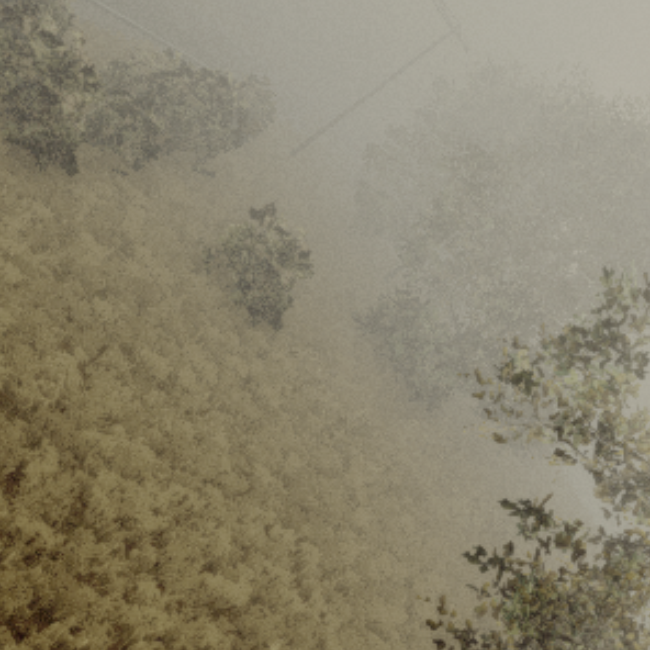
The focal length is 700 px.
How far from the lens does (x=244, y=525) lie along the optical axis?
513 inches

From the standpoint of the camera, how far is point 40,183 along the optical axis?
16372mm

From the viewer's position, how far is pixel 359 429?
20995 millimetres

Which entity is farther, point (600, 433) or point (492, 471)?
point (492, 471)

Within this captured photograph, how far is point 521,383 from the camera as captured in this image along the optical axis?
8347 millimetres

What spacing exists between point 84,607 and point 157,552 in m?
2.01

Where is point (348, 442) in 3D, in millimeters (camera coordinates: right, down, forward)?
(676, 3331, 19458)

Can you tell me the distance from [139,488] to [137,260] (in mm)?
7858

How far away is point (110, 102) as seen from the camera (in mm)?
20628

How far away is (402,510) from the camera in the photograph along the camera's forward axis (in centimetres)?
1923

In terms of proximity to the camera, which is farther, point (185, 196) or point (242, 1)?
point (242, 1)

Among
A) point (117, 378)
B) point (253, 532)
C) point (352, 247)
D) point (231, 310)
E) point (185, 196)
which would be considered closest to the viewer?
point (253, 532)

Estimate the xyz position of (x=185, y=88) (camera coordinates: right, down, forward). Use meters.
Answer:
(-3.97, -6.79, 24.20)

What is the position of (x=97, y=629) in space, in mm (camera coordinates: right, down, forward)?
(-2869, 3882, 8842)

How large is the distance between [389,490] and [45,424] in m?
11.1

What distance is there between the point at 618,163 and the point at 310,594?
19.4m

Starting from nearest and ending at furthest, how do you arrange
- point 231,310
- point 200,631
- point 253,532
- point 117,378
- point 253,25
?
1. point 200,631
2. point 253,532
3. point 117,378
4. point 231,310
5. point 253,25

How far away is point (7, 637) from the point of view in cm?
785

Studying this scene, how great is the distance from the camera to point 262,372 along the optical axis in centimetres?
1833

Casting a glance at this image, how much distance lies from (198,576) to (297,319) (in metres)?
12.6

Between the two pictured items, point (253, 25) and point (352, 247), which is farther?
point (253, 25)
